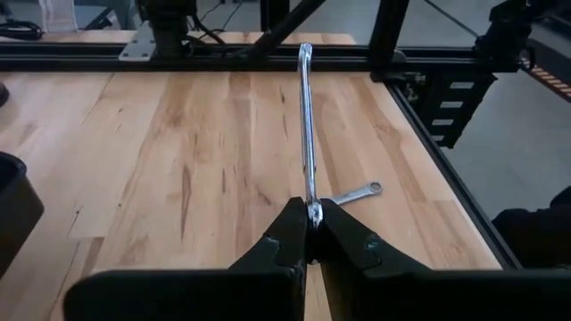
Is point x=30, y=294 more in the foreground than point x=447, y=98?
yes

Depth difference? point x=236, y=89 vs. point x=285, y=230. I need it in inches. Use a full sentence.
The camera's distance to point x=236, y=89 is greater than its distance to point x=285, y=230 by 15.3 inches.

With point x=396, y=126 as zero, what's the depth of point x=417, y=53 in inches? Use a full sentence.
Point x=417, y=53 is more remote from the camera than point x=396, y=126 by 6.0 inches.

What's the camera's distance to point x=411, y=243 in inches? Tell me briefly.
The photo places point x=411, y=243 at a depth of 10.9 inches.

